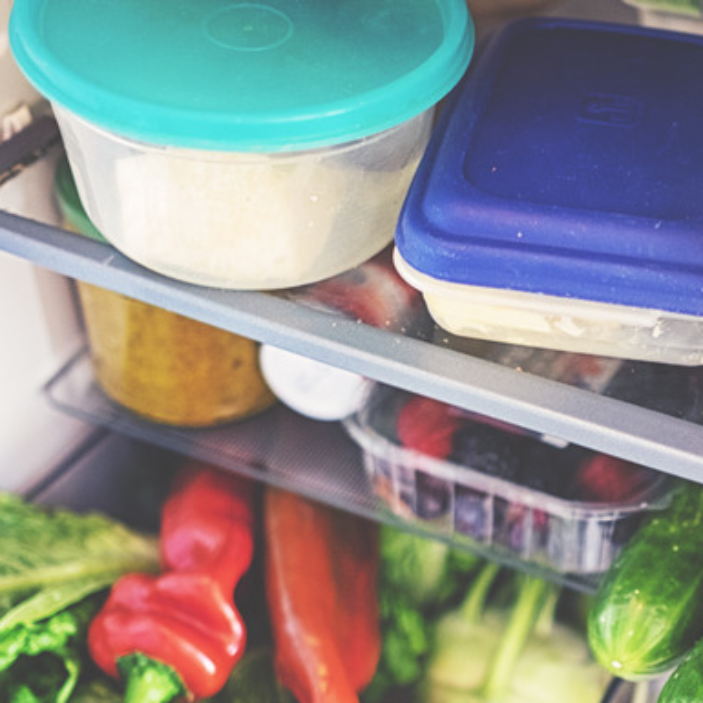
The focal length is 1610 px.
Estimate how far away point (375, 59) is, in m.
0.604
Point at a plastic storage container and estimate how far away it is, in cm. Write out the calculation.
Position in the image: (583, 194)
Edges: (477, 336), (700, 37)
Apparent size = √((700 − 477)² + (336 − 37)²) = 373 px
True size ≈ 14.4 cm
Depth = focal length × true size ÷ apparent size = 1610 × 14.4 ÷ 373 = 62.2 cm
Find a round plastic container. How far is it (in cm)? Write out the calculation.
Position in the image: (161, 349)
Edges: (55, 174), (234, 420)
Apparent size = √((234 − 55)² + (420 − 174)²) = 304 px
True size ≈ 14.2 cm
Depth = focal length × true size ÷ apparent size = 1610 × 14.2 ÷ 304 = 75.2 cm
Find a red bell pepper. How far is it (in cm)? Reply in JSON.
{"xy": [181, 598], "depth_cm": 73.8}
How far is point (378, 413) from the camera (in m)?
0.745
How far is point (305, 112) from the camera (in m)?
0.577
